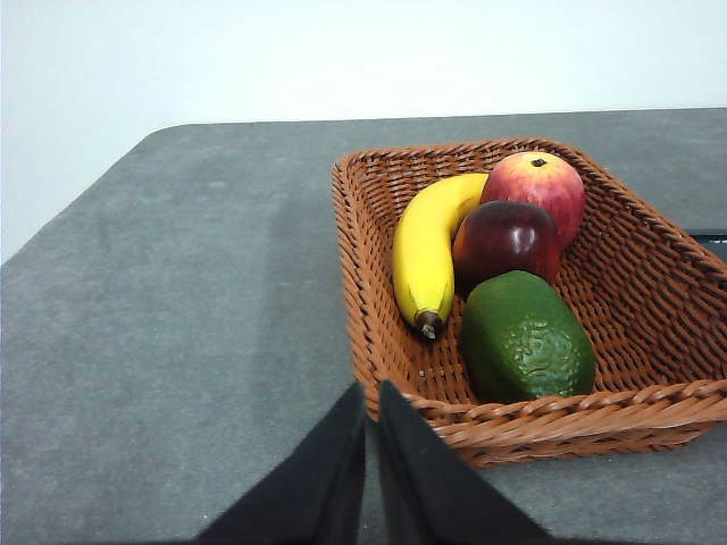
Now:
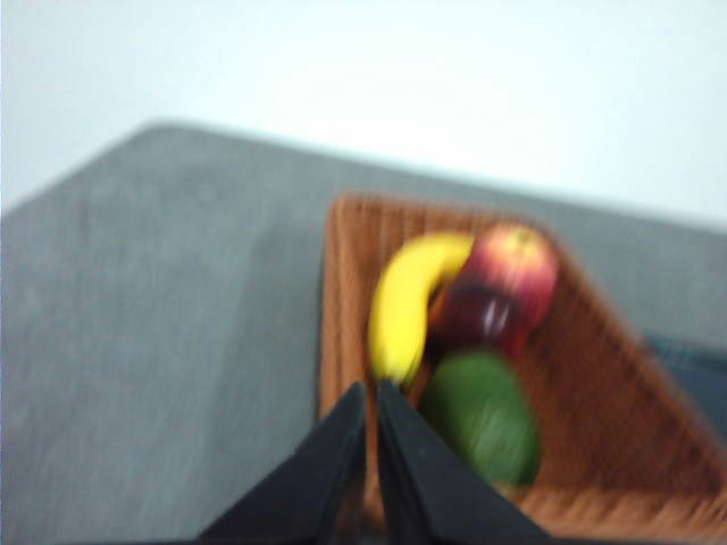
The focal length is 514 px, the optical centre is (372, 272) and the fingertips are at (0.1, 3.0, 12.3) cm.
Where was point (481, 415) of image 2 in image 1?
[522, 331]
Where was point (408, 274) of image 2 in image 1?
[426, 215]
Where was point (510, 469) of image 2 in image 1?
[561, 379]
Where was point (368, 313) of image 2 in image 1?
[391, 260]
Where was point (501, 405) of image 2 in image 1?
[543, 318]
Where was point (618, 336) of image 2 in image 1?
[662, 224]
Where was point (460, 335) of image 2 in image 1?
[488, 263]
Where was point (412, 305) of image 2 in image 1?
[435, 244]
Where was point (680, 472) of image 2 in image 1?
out of view
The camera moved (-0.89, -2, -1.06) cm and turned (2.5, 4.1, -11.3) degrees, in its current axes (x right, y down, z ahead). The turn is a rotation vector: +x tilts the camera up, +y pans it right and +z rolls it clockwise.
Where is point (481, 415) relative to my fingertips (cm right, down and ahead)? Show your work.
Match in image 1: (522, 331)
Lens distortion: small
Corrected for the turn = (522, 331) rotated by (-2.5, -4.1, 11.3) degrees = (468, 377)
Parallax in y = 377 - 415 = -38 px
Pixels from centre = 377 - 272 = 105 px
Depth = (focal length * move down - pixels from centre * move ahead) / parallax = (514 * (-2) - 105 * (-1.06)) / (-38) = (-1028 - (-111.3)) / (-38) = -916.7 / (-38) = 24.1 cm
Right of the camera = (x - centre x) * depth / focal length = (481 - 372) * 24.1 / 514 = 5.1 cm
Down from the camera = (y - centre y) * depth / focal length = (415 - 272) * 24.1 / 514 = 6.7 cm
Offset = (right, down, depth) - fingertips = (5.1, 6.7, 24.1) - (0.1, 3.0, 12.3) = (5.0, 3.7, 11.8) cm
If I closed now, would that point be between the fingertips? no
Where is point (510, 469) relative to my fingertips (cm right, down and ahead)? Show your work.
Match in image 1: (561, 379)
Lens distortion: small
Corrected for the turn = (561, 379) rotated by (-2.5, -4.1, 11.3) degrees = (496, 431)
Parallax in y = 431 - 469 = -38 px
Pixels from centre = 431 - 272 = 159 px
Depth = (focal length * move down - pixels from centre * move ahead) / parallax = (514 * (-2) - 159 * (-1.06)) / (-38) = (-1028 - (-168.54)) / (-38) = -859.46 / (-38) = 22.6 cm
Right of the camera = (x - centre x) * depth / focal length = (510 - 372) * 22.6 / 514 = 6.1 cm
Down from the camera = (y - centre y) * depth / focal length = (469 - 272) * 22.6 / 514 = 8.7 cm
Offset = (right, down, depth) - fingertips = (6.1, 8.7, 22.6) - (0.1, 3.0, 12.3) = (6.0, 5.7, 10.3) cm
If I closed now, would that point be between the fingertips? no
